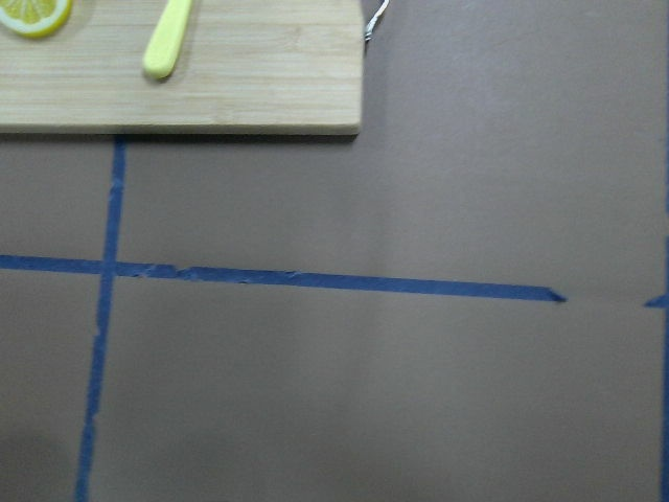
Point to the board, then give the depth in cm.

x=210, y=94, 33.9 cm

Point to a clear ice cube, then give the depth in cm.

This image doesn't seem to have a clear ice cube in it.

